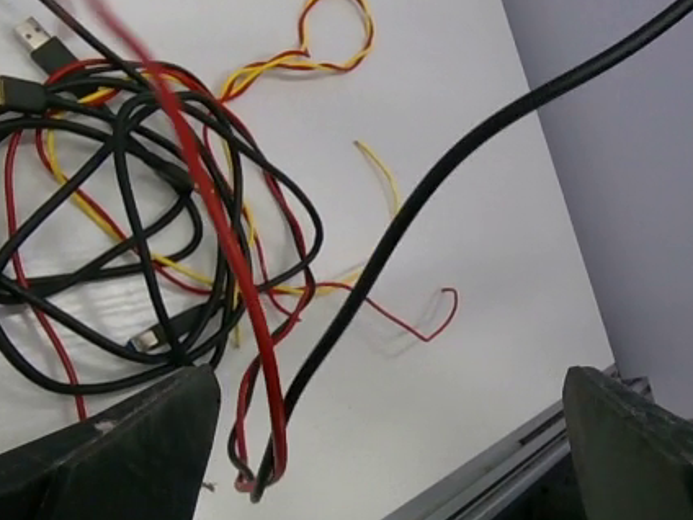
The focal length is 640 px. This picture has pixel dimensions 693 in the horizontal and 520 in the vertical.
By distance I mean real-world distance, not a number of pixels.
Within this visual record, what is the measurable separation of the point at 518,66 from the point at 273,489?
1.866 ft

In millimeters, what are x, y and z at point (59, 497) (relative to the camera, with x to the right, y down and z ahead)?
(-38, 31, 86)

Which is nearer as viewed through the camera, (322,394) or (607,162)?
(322,394)

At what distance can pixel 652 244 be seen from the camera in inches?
28.23

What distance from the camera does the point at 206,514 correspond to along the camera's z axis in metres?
0.340

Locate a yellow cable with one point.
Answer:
(317, 48)

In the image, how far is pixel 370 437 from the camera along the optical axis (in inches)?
16.96

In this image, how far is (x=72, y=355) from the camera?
31.9 centimetres

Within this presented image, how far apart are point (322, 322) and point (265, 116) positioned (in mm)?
145

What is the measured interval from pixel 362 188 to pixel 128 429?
401 millimetres

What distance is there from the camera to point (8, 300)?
29.8 cm

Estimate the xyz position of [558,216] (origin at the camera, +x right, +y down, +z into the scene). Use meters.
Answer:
(0.240, -0.049, 0.711)

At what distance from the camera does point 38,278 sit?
0.317 metres

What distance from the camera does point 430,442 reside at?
0.469 meters

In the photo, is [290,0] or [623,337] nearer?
[290,0]

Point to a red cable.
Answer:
(224,234)

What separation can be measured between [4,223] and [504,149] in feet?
1.587

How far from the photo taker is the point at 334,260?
1.490 ft

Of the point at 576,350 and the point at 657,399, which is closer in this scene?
the point at 576,350
